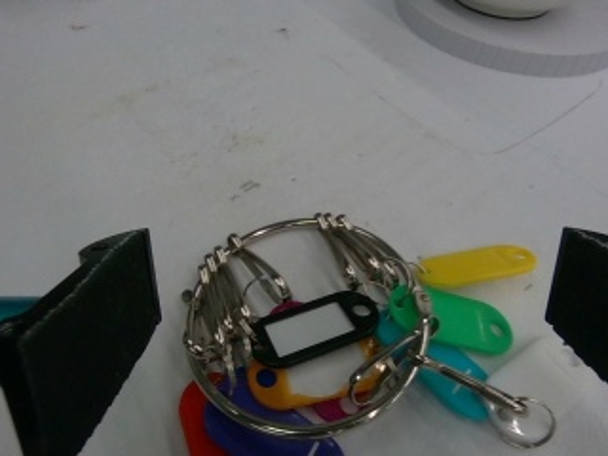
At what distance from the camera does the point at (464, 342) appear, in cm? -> Roughly 14.2 cm.
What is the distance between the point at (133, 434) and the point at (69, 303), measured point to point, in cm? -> Around 8.7 cm.
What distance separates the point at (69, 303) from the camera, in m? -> That's 0.062 m.
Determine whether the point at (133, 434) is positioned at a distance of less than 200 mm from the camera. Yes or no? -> Yes
